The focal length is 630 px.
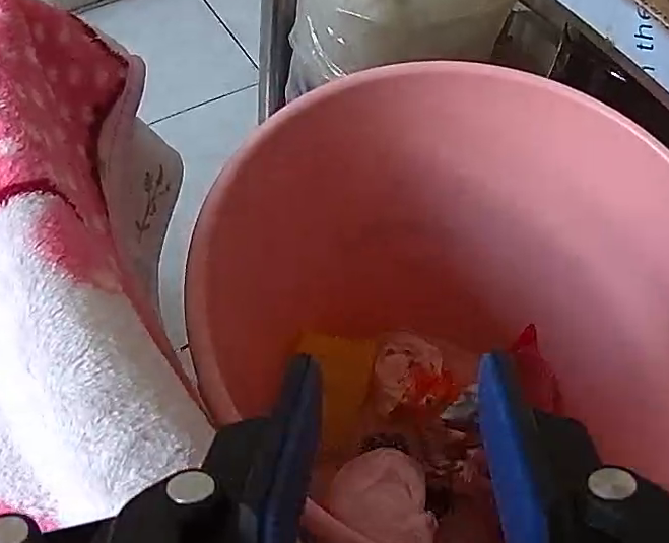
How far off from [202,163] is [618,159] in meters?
0.638

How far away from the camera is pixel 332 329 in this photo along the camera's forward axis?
0.386 m

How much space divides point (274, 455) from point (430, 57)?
0.468 meters

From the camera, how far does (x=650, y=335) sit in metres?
0.286

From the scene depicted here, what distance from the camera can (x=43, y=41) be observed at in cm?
23.6

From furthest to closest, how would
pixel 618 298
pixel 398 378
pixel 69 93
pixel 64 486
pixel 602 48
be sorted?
pixel 398 378 → pixel 618 298 → pixel 602 48 → pixel 69 93 → pixel 64 486

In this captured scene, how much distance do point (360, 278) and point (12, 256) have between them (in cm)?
23.8

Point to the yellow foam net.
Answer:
(343,371)

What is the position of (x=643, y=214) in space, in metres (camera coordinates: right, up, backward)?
(0.147, 0.025, -0.273)

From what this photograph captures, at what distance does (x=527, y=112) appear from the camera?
0.279m

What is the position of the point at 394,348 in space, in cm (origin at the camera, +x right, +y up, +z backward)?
(3.9, -5.1, -41.1)

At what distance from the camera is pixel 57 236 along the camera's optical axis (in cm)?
15.8

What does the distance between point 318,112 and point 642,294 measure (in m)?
0.183

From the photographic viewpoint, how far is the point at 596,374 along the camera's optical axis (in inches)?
13.29

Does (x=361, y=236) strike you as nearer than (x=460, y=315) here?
Yes

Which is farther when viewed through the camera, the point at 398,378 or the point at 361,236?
the point at 398,378

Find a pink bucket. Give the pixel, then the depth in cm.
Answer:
(469, 174), 31.6 cm

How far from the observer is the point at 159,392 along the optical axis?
5.74 inches

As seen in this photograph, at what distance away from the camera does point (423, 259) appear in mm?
369
